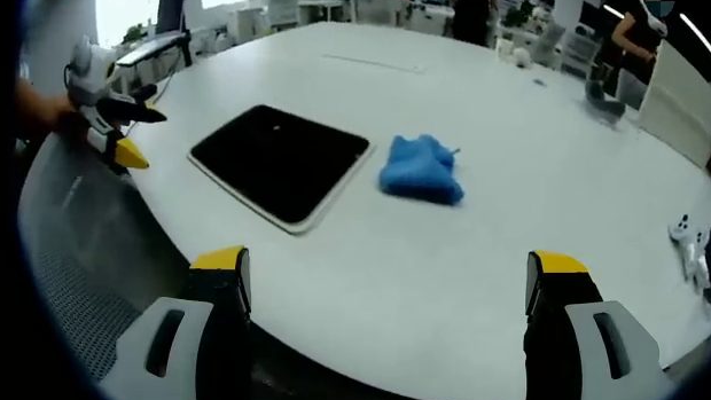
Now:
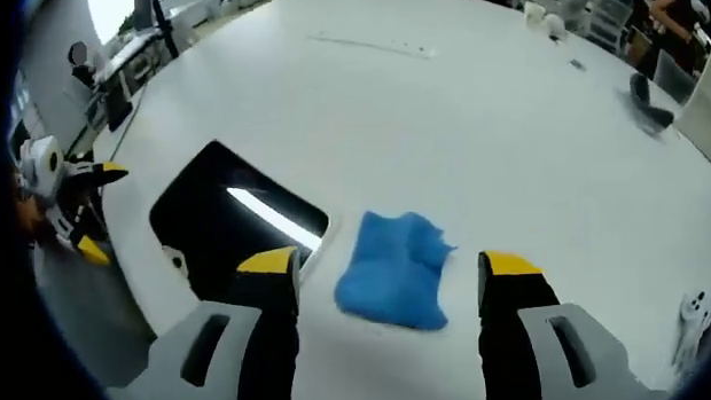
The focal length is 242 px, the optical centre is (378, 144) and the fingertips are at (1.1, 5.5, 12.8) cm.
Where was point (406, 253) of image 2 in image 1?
[429, 151]
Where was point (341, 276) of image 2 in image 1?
[381, 169]
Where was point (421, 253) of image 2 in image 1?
[437, 154]
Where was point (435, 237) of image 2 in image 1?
[443, 150]
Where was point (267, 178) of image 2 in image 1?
[314, 123]
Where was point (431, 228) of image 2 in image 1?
[440, 146]
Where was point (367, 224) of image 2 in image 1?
[397, 141]
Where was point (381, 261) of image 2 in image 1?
[410, 160]
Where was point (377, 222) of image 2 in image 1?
[404, 141]
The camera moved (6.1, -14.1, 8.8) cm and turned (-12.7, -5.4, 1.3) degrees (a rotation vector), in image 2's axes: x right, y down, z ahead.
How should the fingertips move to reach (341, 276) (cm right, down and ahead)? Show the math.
In image 1: (381, 169)
Lens distortion: too large to triangulate
Estimated depth: about 18.0 cm
Right of the camera: about -3.1 cm
Down from the camera: about 11.2 cm
Offset = (right, down, depth) - fingertips = (-3.1, 11.2, 18.0) - (1.1, 5.5, 12.8) = (-4.2, 5.7, 5.2) cm
Would the fingertips close on that exact spot? no
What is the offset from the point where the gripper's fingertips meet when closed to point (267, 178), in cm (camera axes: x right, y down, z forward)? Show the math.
In image 1: (314, 123)
Lens distortion: small
Without the rotation = (314, 123) rotated by (12.7, 5.4, -1.3) degrees = (335, 69)
Parallax in y = 69 - 178 = -109 px
Pixels from centre = 69 - 144 = -75 px
Depth = (focal length * move down - pixels from centre * move ahead) / parallax = (242 * (-14.1) - (-75) * 8.8) / (-109) = (-3412.2 - (-660)) / (-109) = -2752.2 / (-109) = 25.2 cm
Right of the camera: about -12.5 cm
Down from the camera: about 3.9 cm
Offset = (right, down, depth) - fingertips = (-12.5, 3.9, 25.2) - (1.1, 5.5, 12.8) = (-13.6, -1.6, 12.4) cm
Would the fingertips close on that exact spot? no
